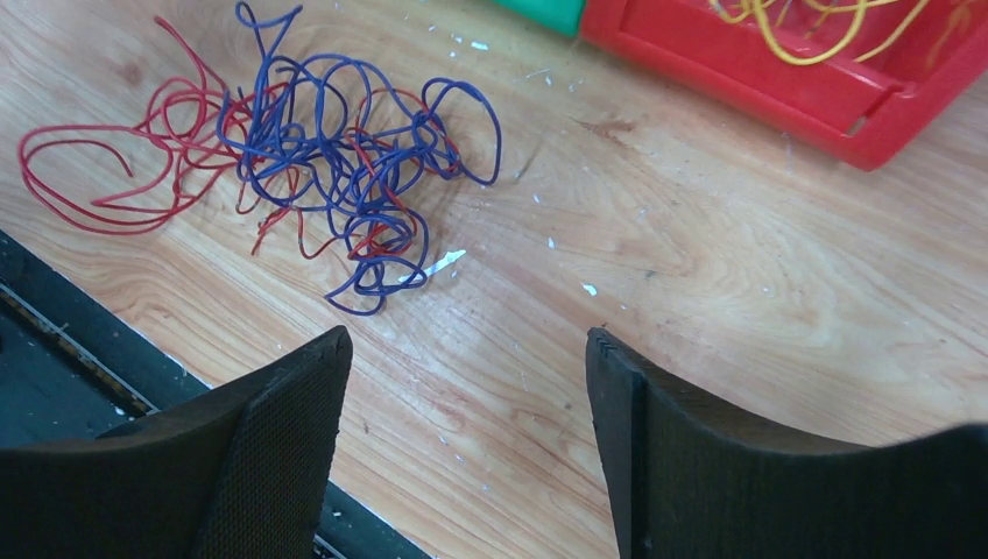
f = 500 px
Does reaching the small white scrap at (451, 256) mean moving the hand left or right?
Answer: Left
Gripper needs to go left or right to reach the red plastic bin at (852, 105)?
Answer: Right
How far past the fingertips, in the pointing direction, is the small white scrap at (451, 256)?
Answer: 0.074 meters
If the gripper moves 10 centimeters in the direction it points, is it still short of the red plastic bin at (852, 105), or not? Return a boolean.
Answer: False
